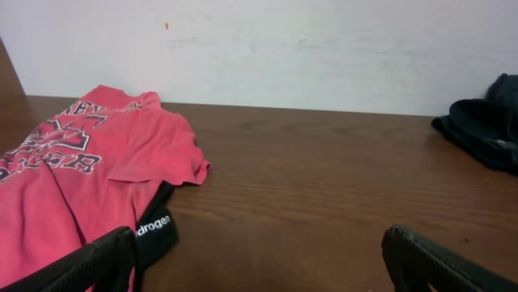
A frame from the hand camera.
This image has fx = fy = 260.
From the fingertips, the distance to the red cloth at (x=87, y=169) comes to 33.1 cm.
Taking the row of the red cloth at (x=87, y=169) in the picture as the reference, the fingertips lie below it.
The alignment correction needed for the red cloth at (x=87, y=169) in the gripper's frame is 22.6 cm to the left and 10.3 cm down.
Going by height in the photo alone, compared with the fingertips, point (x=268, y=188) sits higher.
